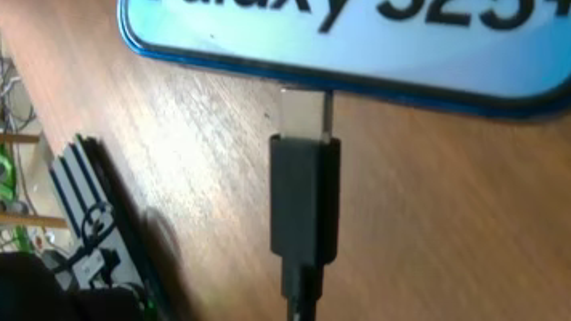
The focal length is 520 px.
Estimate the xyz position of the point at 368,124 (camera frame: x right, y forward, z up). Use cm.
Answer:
(6.1, 38.1, 2.6)

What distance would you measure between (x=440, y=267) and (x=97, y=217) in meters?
0.317

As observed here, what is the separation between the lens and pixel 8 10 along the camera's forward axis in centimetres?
67.4

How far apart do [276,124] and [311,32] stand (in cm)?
35.2

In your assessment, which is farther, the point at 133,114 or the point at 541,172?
the point at 133,114

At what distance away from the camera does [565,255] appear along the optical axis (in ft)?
0.972

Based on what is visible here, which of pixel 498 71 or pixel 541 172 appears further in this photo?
pixel 541 172

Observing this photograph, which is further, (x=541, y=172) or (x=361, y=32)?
(x=541, y=172)

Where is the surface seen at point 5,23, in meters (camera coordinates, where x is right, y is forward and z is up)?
(-0.348, 0.675, 0.170)

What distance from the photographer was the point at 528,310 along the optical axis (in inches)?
11.87

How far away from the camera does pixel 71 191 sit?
520mm

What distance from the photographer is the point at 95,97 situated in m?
0.554

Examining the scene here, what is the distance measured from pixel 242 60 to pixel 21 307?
12.29 inches

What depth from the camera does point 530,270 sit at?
1.000 feet

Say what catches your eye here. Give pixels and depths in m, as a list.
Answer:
- charger (303, 207): 0.084 m

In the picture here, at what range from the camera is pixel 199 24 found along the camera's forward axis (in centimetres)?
8.2

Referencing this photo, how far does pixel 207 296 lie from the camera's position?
1.423ft

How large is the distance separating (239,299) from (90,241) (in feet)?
0.504
